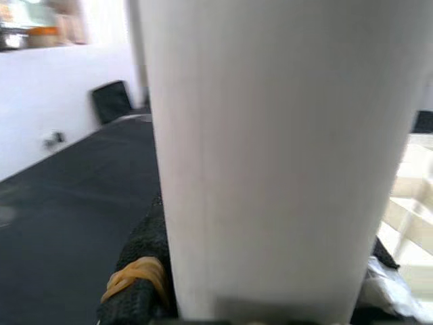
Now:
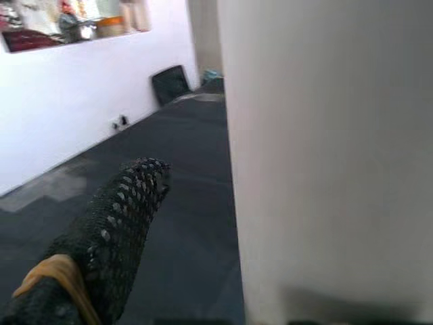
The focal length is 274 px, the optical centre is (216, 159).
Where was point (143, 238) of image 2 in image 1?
on the gripper
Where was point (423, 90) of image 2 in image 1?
out of view
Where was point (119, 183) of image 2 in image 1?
moved
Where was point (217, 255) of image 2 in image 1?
hidden
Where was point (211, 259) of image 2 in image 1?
hidden
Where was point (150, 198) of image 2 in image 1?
on the gripper
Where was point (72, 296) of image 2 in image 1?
on the gripper
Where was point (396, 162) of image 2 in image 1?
out of view
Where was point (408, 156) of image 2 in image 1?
out of view
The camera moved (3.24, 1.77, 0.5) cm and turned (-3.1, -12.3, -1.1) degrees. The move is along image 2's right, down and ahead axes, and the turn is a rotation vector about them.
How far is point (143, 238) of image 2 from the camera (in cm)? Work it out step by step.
Same point in image 1: it moves with the camera, so can't triangulate
Depth ~ 7.9 cm
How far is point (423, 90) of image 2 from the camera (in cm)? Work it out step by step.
Same point in image 1: out of view, so can't triangulate
Depth ~ 4.2 cm
